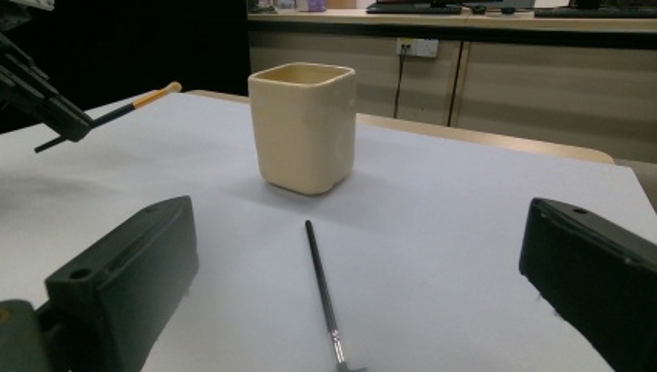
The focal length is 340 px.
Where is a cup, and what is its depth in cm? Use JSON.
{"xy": [302, 93], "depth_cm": 27.5}
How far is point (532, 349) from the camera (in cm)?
18.9
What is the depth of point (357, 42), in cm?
152.7
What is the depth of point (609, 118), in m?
1.24
